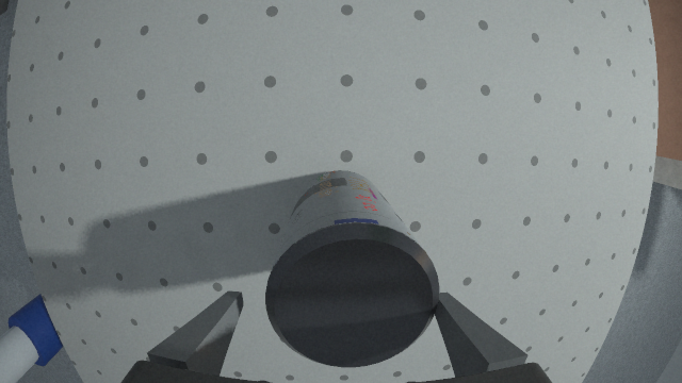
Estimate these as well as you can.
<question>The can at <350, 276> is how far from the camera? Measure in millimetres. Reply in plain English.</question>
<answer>Along the camera's viewing axis, the can at <350, 276> is 99 mm out.</answer>
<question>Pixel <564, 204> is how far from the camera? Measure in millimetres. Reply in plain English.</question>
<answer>Along the camera's viewing axis, pixel <564, 204> is 231 mm out.</answer>
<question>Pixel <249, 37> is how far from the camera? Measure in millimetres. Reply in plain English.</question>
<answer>Along the camera's viewing axis, pixel <249, 37> is 190 mm out.</answer>
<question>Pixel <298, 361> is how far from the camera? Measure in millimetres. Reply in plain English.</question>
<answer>Along the camera's viewing axis, pixel <298, 361> is 252 mm out.</answer>
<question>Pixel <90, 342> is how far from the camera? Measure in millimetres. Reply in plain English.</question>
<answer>Along the camera's viewing axis, pixel <90, 342> is 244 mm out.</answer>
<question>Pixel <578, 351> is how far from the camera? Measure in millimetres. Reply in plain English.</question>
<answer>Along the camera's viewing axis, pixel <578, 351> is 283 mm out.</answer>
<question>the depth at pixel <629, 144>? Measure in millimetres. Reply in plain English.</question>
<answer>Relative to the camera, pixel <629, 144> sits at a depth of 221 mm.</answer>
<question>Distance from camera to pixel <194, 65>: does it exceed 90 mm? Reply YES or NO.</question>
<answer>YES.</answer>
